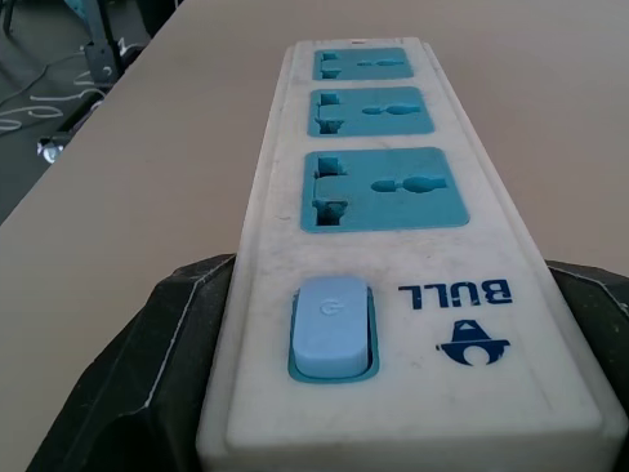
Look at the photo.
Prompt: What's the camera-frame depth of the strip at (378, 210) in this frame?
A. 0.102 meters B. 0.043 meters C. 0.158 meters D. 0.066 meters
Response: A.

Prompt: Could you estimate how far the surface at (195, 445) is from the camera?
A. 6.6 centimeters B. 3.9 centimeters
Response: A.

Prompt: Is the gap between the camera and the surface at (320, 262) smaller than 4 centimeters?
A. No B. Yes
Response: A.

